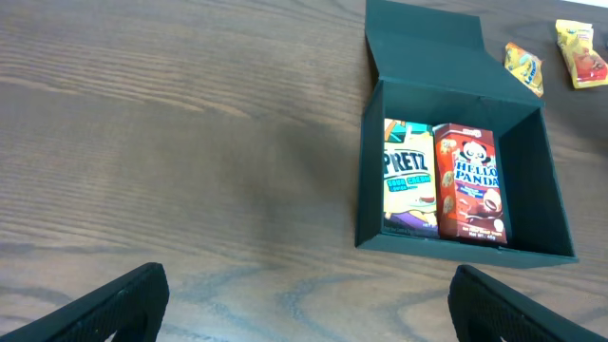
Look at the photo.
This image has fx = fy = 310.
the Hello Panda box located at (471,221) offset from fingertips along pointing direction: 20 cm.
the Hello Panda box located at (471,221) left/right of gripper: Right.
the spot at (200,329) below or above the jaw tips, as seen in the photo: Below.
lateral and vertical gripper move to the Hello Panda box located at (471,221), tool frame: 18 cm right, then 12 cm down.
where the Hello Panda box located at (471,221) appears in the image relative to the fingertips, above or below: Above.
